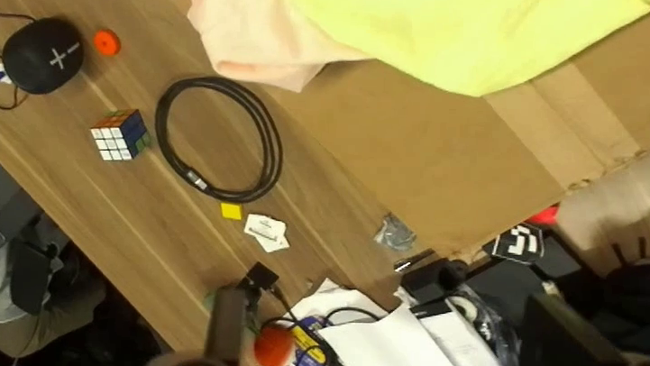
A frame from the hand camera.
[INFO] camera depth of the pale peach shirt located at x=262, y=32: 19.4 in
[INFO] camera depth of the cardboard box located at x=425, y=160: 23.7 in
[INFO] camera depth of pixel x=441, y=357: 41.4 in
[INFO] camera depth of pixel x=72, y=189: 47.0 in
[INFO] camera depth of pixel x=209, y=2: 19.2 in
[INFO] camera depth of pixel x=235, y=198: 41.7 in
